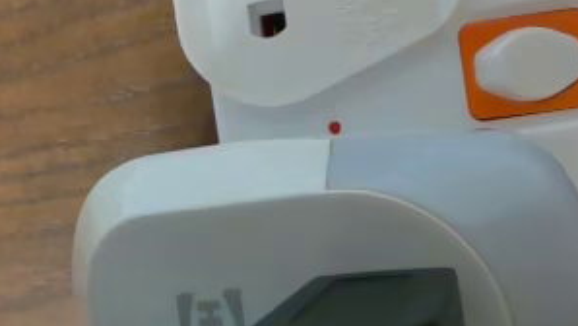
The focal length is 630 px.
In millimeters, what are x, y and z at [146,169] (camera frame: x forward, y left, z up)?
(81, 19, -1)

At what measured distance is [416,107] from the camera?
0.332 ft

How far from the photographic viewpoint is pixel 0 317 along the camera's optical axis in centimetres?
15.2

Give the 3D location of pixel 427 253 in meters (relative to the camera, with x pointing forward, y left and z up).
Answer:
(0.070, -0.015, -0.010)

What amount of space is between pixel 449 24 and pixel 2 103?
4.18 inches

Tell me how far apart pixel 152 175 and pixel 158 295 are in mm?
15

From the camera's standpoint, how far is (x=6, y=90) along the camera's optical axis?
0.148m

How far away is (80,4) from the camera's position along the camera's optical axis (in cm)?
14.1

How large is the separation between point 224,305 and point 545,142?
5.7 cm

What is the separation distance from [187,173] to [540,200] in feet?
0.137

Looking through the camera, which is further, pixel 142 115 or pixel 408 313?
pixel 142 115

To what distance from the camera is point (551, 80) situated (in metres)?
0.099

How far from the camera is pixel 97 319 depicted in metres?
0.081

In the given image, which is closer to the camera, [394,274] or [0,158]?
[394,274]

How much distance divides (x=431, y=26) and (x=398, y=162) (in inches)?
1.29

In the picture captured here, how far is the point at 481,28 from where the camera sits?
9.8cm

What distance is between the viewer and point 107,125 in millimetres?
142

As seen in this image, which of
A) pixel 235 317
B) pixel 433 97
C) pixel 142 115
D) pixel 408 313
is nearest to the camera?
pixel 408 313

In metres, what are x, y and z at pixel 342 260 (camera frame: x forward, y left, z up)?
(0.072, -0.006, -0.011)

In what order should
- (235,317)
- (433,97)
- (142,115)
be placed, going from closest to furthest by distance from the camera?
(235,317) < (433,97) < (142,115)

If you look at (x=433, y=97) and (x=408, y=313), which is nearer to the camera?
(x=408, y=313)

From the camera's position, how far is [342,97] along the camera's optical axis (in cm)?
10.3

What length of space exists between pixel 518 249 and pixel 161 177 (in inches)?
1.70
